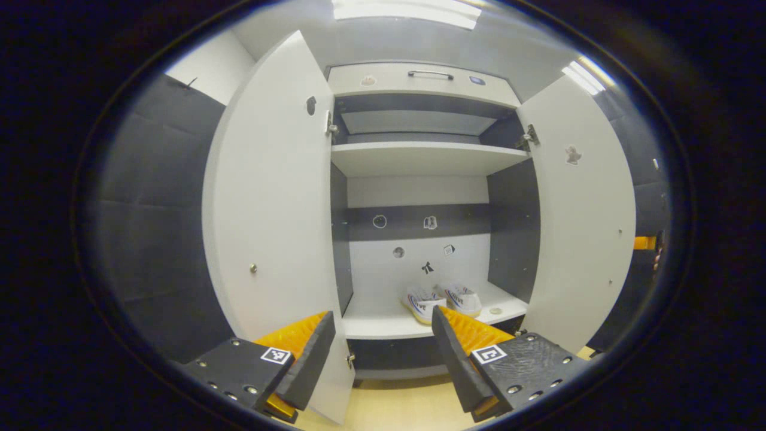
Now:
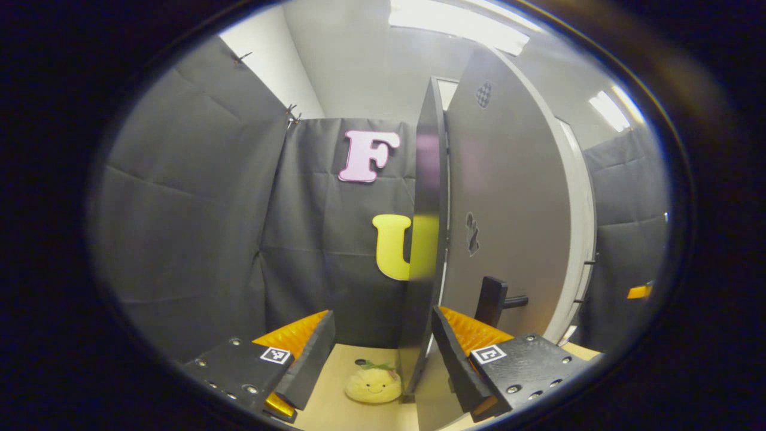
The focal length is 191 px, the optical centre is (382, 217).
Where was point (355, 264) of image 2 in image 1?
hidden
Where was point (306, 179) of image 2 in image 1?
hidden
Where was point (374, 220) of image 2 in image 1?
hidden
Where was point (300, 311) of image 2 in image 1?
hidden
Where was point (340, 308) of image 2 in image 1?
hidden
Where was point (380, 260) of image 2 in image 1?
hidden
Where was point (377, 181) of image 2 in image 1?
hidden
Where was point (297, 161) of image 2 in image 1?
hidden
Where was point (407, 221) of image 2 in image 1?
hidden
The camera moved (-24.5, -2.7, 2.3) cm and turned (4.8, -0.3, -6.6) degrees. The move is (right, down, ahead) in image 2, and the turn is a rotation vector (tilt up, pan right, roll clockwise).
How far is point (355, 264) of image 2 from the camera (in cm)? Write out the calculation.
Match in image 1: hidden, so can't triangulate
Estimated depth: about 80.6 cm
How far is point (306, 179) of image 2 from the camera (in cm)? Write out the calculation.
Match in image 1: hidden, so can't triangulate
Estimated depth: about 85.4 cm
